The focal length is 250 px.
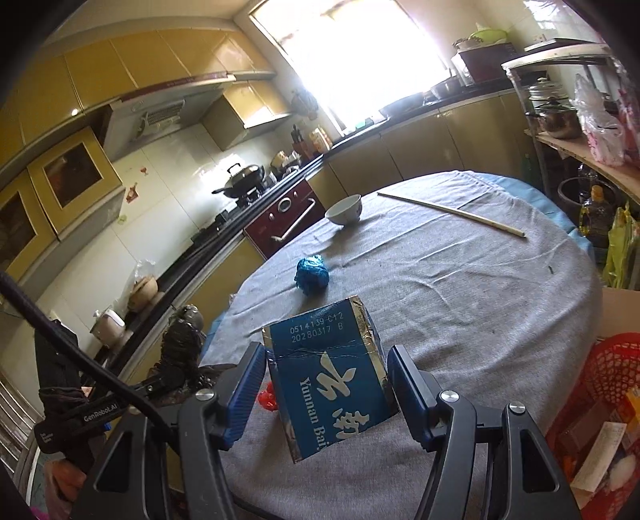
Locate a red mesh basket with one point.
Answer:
(608, 373)

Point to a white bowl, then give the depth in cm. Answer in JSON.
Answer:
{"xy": [346, 210], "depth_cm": 63.3}

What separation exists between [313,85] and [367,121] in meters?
0.621

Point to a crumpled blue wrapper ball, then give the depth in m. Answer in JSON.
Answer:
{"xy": [312, 274], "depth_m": 0.462}

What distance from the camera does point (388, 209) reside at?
24.43 inches

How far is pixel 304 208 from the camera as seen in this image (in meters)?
1.270

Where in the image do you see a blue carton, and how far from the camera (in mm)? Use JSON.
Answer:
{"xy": [331, 377], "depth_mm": 107}

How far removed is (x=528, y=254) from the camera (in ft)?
0.824

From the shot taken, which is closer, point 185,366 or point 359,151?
point 185,366

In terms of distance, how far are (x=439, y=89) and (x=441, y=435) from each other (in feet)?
6.407

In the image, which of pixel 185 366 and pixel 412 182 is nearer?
pixel 185 366

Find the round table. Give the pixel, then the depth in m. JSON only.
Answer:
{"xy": [460, 281], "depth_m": 0.302}

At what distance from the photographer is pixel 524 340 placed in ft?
0.596

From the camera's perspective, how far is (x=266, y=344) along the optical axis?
117 mm

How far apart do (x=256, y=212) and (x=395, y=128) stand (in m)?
1.019

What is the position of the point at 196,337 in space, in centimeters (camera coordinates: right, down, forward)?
(-12.5, 5.4, 21.3)

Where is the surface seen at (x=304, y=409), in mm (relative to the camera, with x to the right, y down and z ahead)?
(-9, 57, 101)

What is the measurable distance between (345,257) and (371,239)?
2.86 inches

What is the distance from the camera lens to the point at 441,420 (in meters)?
0.067

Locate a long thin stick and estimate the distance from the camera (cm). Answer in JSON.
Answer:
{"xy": [459, 213], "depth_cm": 41.5}

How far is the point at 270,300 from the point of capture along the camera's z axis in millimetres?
597

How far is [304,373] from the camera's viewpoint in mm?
109

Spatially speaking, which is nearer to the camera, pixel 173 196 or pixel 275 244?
pixel 275 244
